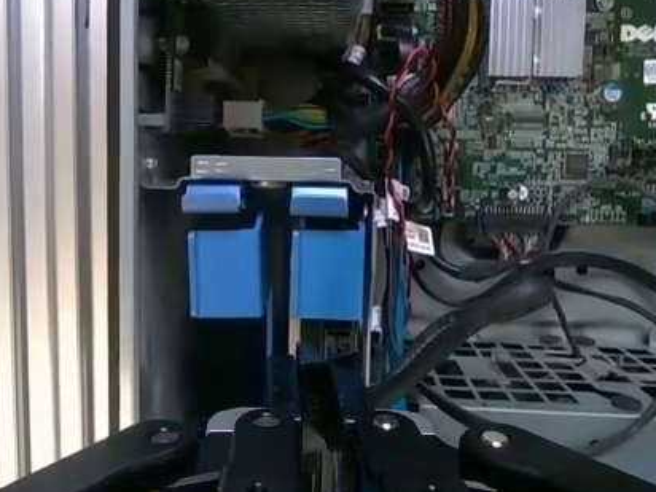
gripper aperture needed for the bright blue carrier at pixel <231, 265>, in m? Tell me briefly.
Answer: The bright blue carrier at pixel <231, 265> measures 0.022 meters across.
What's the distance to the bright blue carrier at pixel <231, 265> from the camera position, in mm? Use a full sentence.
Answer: The estimated depth of the bright blue carrier at pixel <231, 265> from the camera is 187 millimeters.
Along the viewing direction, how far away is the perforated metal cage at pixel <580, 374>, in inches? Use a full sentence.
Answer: The range from the camera to the perforated metal cage at pixel <580, 374> is 10.8 inches.
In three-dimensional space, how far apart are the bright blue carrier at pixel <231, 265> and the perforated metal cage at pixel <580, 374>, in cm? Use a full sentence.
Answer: The perforated metal cage at pixel <580, 374> lies at a distance from the bright blue carrier at pixel <231, 265> of about 18.2 centimeters.
